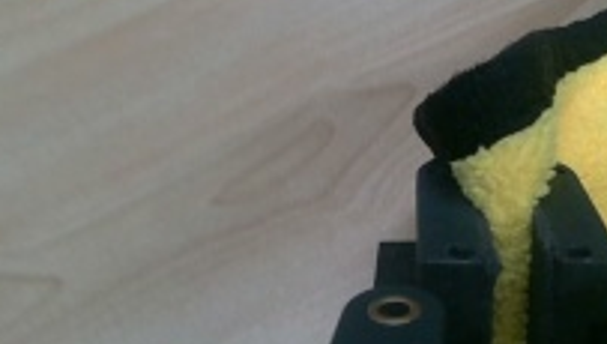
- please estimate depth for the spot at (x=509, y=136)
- The spot at (x=509, y=136) sits about 92 mm away.
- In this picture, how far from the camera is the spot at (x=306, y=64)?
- 185 mm or so.
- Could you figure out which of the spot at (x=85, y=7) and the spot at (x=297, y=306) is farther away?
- My answer is the spot at (x=85, y=7).
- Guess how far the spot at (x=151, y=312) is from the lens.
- 155 mm, roughly.
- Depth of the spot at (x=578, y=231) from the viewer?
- 78 mm from the camera.
